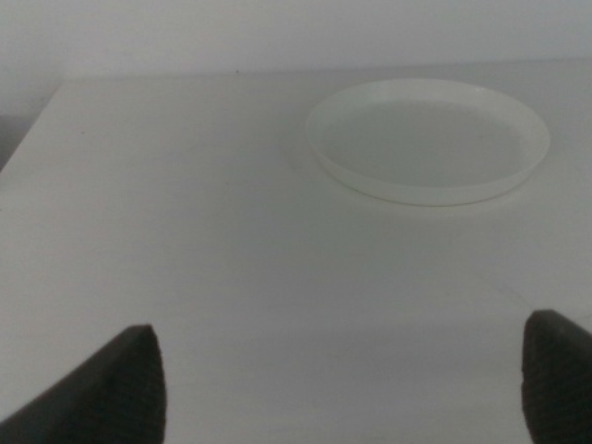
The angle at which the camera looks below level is 35 deg.
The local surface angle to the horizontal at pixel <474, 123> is 2 deg.
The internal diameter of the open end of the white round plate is 0.18m.
